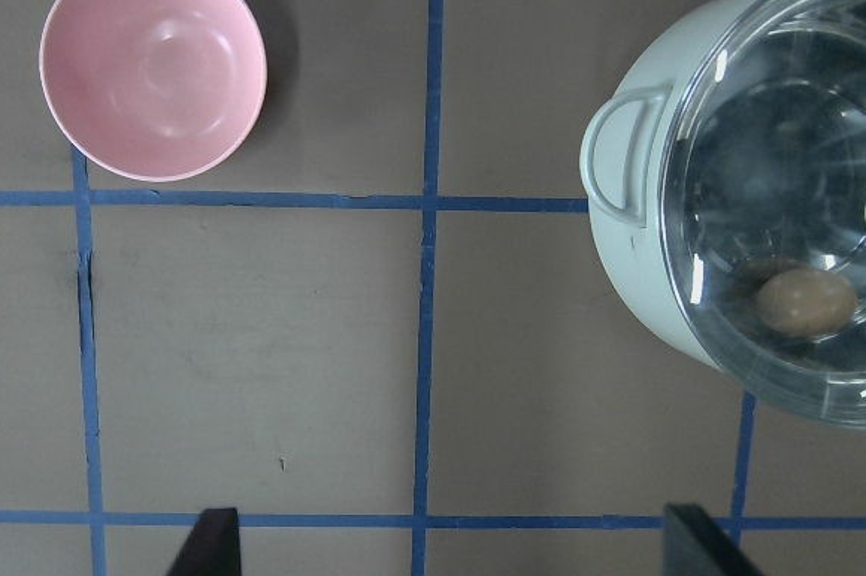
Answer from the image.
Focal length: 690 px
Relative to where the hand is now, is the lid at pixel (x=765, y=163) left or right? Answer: I'm going with right.
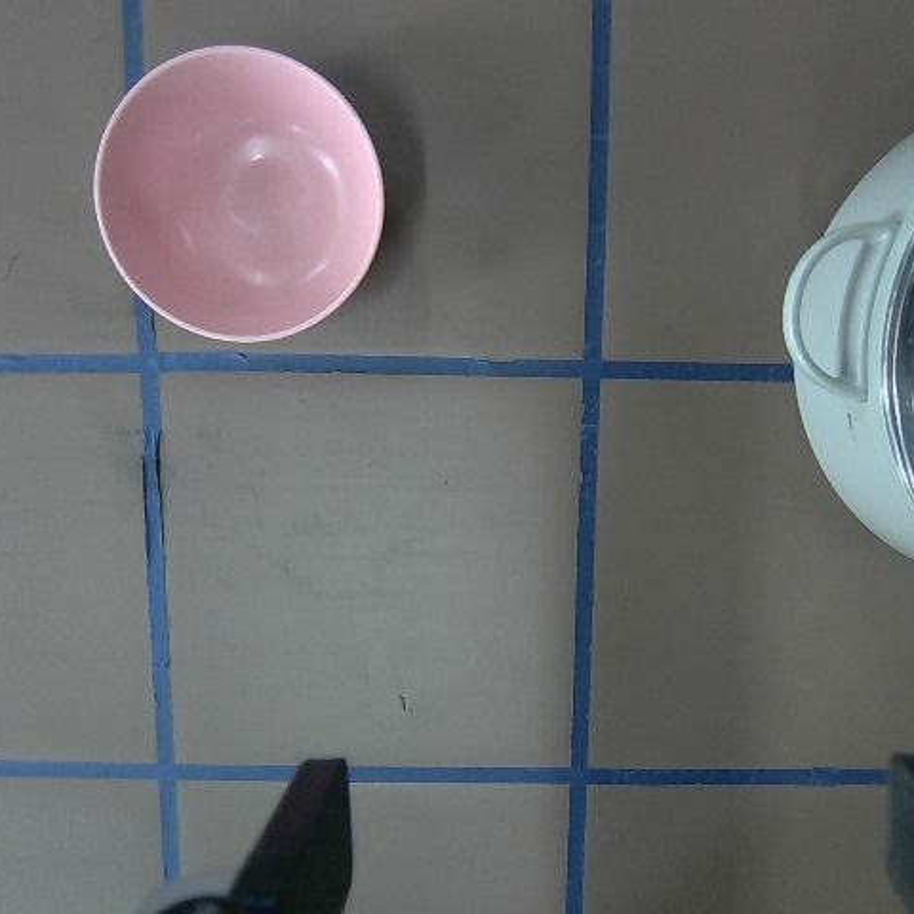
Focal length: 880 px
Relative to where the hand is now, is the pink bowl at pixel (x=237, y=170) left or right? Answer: I'm going with left.
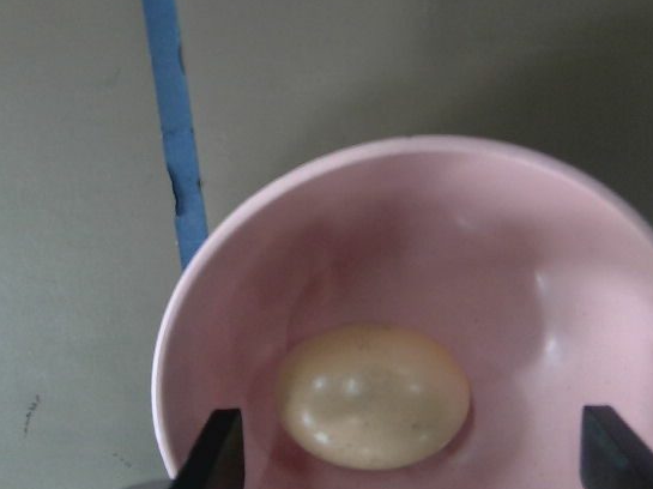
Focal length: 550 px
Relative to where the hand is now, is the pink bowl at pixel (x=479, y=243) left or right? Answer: I'm going with right.
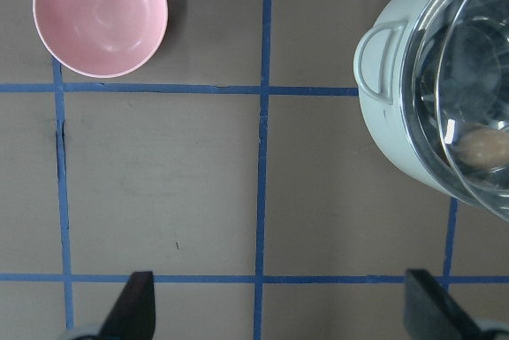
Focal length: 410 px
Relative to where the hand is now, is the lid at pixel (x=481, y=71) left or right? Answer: I'm going with right.
